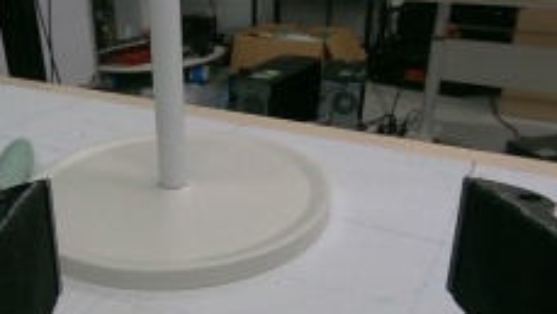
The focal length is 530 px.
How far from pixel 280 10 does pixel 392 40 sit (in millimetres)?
903

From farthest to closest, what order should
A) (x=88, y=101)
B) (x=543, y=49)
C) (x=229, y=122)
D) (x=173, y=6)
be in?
(x=543, y=49) → (x=88, y=101) → (x=229, y=122) → (x=173, y=6)

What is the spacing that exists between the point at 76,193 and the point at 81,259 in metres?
0.084

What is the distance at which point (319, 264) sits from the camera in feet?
0.962

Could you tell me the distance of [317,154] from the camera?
1.434ft

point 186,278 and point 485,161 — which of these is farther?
point 485,161

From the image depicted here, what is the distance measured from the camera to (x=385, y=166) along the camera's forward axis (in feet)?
1.363

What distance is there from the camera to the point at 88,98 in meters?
0.578

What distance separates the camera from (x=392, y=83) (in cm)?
319.3

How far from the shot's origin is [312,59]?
6.874 feet

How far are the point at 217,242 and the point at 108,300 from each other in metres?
0.067

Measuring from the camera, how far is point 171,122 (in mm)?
332

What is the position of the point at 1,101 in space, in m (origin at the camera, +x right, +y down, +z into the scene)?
(-0.316, -0.065, 0.568)

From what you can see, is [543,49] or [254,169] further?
[543,49]

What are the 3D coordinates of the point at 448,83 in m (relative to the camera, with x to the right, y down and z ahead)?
(0.897, -0.386, 3.032)

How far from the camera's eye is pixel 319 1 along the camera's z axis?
363.1 cm

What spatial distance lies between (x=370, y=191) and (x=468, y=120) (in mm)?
2436

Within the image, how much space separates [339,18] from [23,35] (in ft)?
8.482

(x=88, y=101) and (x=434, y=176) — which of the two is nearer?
(x=434, y=176)

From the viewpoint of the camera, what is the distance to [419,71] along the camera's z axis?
309.4cm

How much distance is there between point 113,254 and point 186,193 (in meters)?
0.080

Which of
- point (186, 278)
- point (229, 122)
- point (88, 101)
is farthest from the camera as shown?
point (88, 101)

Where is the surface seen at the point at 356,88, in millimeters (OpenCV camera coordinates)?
(261, -234, 1916)
